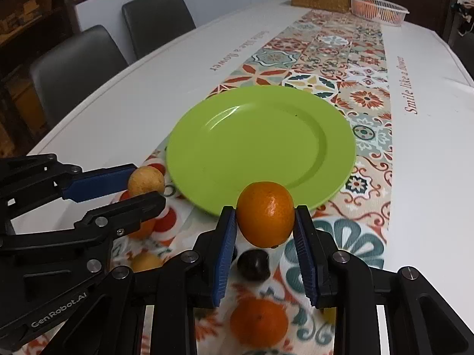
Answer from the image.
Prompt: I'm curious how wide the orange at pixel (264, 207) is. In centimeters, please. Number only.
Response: 2.9

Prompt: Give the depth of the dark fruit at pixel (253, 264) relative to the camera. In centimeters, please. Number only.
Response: 16.7

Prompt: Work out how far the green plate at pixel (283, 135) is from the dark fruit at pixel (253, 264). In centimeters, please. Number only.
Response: 16.6

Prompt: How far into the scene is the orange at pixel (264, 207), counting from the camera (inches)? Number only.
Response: 4.3

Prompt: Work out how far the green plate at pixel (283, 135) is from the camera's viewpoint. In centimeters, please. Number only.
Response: 29.0

